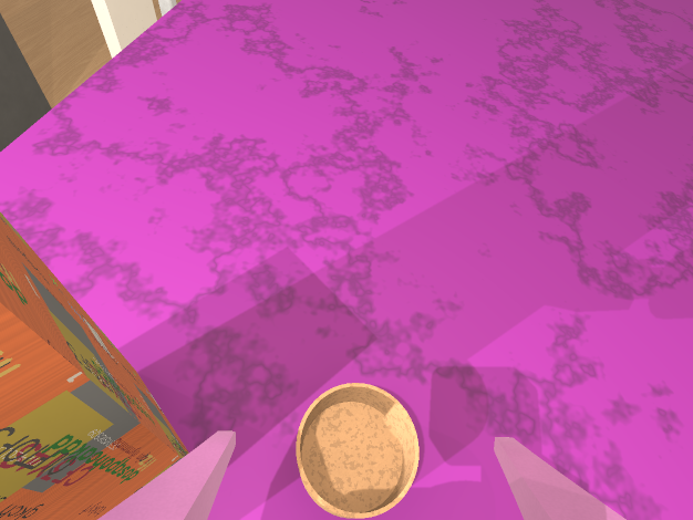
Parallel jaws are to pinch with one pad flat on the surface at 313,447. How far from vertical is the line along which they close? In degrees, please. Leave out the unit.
0
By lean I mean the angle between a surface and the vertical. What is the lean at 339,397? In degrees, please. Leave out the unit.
4
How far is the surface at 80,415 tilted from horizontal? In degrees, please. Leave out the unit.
90
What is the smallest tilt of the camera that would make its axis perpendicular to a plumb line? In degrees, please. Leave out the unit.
54
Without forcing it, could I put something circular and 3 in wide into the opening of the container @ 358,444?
No.
